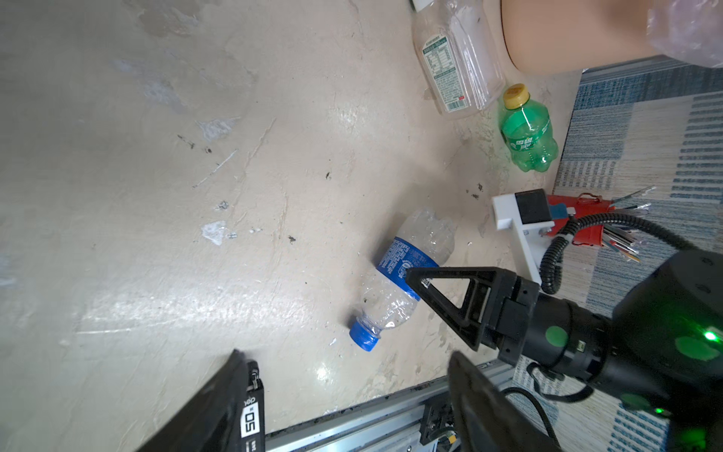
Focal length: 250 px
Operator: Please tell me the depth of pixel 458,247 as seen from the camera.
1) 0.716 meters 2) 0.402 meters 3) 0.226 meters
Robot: 2
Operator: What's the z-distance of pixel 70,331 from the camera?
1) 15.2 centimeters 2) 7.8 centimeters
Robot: 1
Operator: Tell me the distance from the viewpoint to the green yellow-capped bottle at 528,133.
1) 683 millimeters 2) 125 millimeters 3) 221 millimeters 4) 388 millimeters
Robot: 4
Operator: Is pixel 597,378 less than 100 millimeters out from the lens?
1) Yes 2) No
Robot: 2
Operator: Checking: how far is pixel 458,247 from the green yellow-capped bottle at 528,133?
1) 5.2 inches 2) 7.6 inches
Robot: 2
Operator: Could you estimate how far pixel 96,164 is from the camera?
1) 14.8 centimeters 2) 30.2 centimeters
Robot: 1
